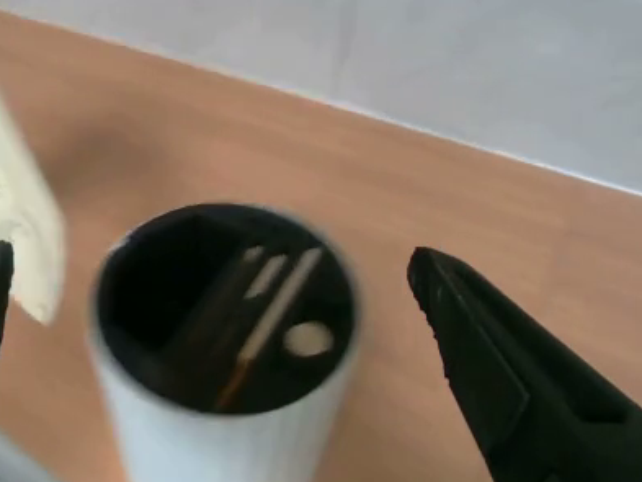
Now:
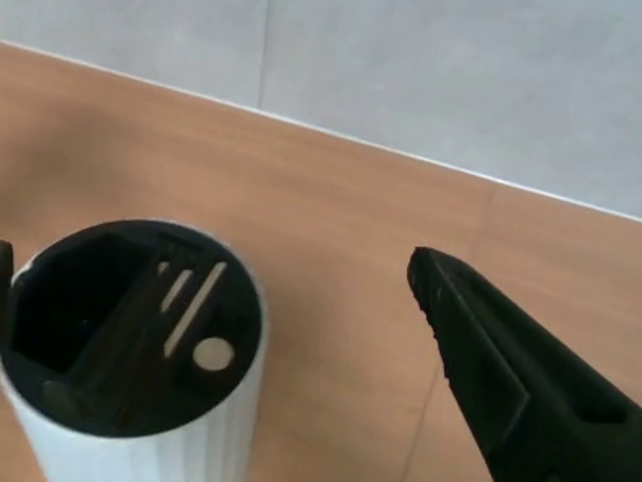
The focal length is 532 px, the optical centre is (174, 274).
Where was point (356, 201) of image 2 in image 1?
[431, 196]
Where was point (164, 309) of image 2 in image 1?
[252, 294]
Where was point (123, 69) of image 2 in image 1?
[191, 57]
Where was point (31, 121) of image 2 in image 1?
[99, 107]
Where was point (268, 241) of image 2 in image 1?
[338, 233]
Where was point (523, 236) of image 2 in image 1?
[613, 238]
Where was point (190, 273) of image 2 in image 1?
[284, 258]
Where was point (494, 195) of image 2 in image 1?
[580, 194]
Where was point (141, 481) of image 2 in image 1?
[228, 462]
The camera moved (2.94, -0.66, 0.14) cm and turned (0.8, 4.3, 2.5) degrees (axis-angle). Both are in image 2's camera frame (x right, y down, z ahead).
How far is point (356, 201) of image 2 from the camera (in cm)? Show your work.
In image 1: (431, 196)
Lens distortion: small
Without the rotation = (431, 196) rotated by (-0.8, -4.3, -2.5) degrees = (380, 196)
Shift in x = 380 - 356 = 24 px
Pixels from centre = 380 - 174 = 206 px
Depth = (focal length · move right - pixels from centre · move ahead) / shift = (532 · 2.94 - 206 · 0.14) / 24 = (1564.08 - 28.84) / 24 = 1535.24 / 24 = 64.0 cm
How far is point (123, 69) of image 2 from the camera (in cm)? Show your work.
In image 1: (191, 57)
Lens distortion: small
Without the rotation = (191, 57) rotated by (-0.8, -4.3, -2.5) degrees = (142, 66)
Shift in x = 142 - 123 = 19 px
Pixels from centre = 142 - 174 = -32 px
Depth = (focal length · move right - pixels from centre · move ahead) / shift = (532 · 2.94 - (-32) · 0.14) / 19 = (1564.08 - (-4.48)) / 19 = 1568.56 / 19 = 82.6 cm
